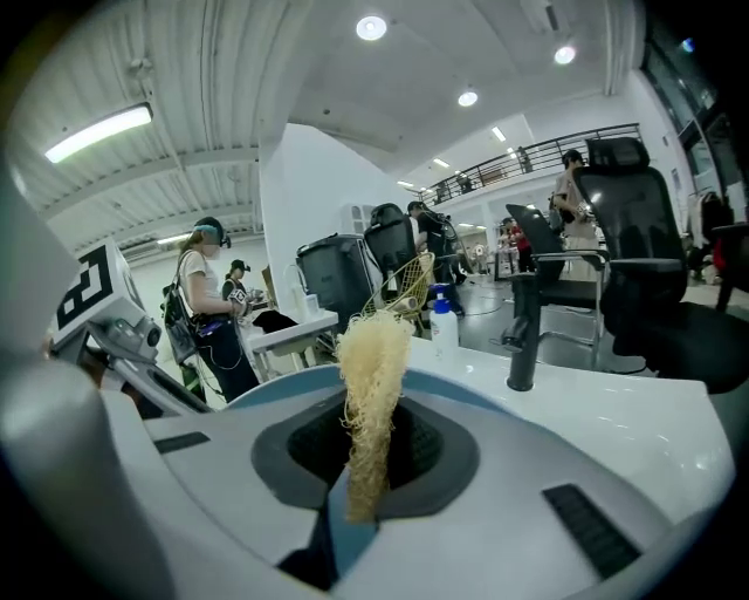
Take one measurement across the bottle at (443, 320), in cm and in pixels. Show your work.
Actual size ≈ 14.9 cm
Edge pixels: (440, 283), (447, 363)
Apparent size = √((447 − 440)² + (363 − 283)²) = 80 px
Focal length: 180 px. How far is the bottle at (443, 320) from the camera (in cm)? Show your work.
Distance from the camera = focal length × actual size ÷ apparent size = 180 × 14.9 ÷ 80 = 33.5 cm
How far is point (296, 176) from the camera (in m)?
2.249
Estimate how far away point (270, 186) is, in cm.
146.3
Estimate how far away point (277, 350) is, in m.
0.836
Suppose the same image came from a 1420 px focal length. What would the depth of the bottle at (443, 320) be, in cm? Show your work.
Distance from the camera = focal length × actual size ÷ apparent size = 1420 × 14.9 ÷ 80 = 264.5 cm
